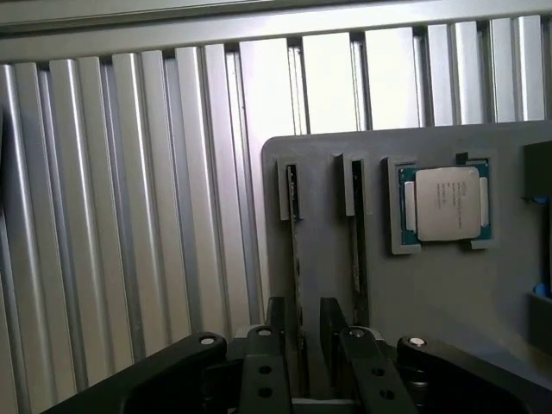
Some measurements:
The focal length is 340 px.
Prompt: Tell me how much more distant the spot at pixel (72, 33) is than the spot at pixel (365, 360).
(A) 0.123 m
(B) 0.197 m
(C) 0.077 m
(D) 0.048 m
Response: (A)

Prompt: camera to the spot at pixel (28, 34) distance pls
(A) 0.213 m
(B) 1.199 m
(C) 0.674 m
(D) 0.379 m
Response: (A)

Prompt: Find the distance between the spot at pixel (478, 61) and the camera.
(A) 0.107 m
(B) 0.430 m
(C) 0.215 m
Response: (C)

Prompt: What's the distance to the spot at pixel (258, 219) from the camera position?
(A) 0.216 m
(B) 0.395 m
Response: (A)

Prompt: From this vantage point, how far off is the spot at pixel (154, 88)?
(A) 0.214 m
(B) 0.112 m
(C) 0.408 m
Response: (A)

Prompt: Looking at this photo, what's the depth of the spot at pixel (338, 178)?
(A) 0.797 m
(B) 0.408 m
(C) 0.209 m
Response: (C)

